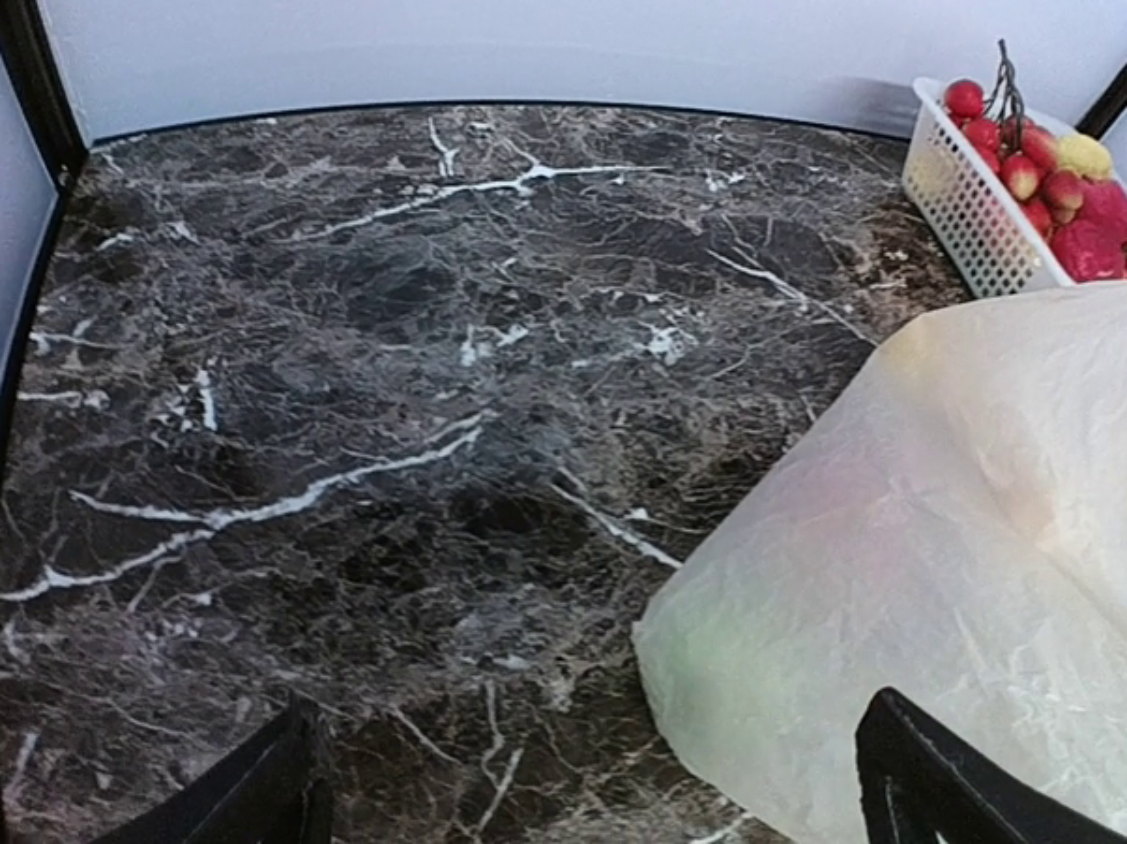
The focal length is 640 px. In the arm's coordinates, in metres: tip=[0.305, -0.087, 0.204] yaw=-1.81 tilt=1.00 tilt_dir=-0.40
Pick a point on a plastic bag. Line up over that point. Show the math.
Plastic bag: pixel (1030, 612)
Spot straight below the gripper: (493, 750)
Gap right in the image ~ 0.148 m
Gap up in the image ~ 0.024 m
Image right, in the arm's axes = (cos(yaw), sin(yaw)) = (cos(-1.81), sin(-1.81)) = (-0.237, -0.972)
Image up, in the arm's axes = (-sin(yaw), cos(yaw)) = (0.972, -0.237)
Move = gap right * image right + gap up * image up = 0.148 * (-0.237, -0.972) + 0.024 * (0.972, -0.237) = (-0.012, -0.150) m
New position = tip + move = (0.305, -0.087) + (-0.012, -0.150) = (0.293, -0.237) m
Distance to move = sqrt((-0.012)**2 + (-0.150)**2) = 0.150 m
Lined up before the move (within 0.02 m)? 0.150 >= 0.02, so no
